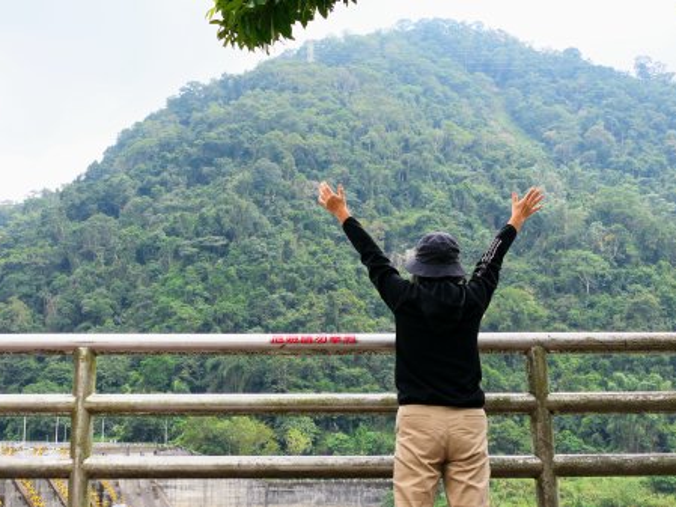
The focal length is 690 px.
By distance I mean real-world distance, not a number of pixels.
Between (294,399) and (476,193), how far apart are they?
252 feet

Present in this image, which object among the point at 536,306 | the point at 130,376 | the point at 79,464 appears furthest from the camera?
the point at 536,306

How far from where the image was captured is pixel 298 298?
2277 inches

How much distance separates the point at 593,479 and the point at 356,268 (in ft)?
193

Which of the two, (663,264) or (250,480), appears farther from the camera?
(663,264)

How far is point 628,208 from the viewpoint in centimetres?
6739

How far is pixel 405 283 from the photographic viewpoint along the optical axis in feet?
7.65

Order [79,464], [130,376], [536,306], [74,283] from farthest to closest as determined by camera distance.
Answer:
[74,283] > [536,306] > [130,376] > [79,464]

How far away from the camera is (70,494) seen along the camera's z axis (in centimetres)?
258

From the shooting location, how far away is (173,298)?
60681mm

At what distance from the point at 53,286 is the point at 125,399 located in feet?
225

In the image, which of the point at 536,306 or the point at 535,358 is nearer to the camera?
the point at 535,358

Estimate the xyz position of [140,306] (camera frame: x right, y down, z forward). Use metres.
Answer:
(-17.68, 4.72, 60.86)

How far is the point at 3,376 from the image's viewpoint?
43.6m

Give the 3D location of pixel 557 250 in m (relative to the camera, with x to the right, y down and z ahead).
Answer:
(20.36, -0.28, 64.80)

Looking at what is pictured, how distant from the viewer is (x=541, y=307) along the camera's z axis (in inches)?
2193

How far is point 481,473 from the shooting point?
2.30 metres

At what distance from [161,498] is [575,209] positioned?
2779 inches

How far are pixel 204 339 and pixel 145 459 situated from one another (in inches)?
20.3

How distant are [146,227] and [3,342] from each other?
7271 centimetres

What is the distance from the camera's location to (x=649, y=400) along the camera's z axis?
2701 mm

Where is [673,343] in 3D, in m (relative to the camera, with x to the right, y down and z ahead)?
(1.29, 0.35, 2.71)
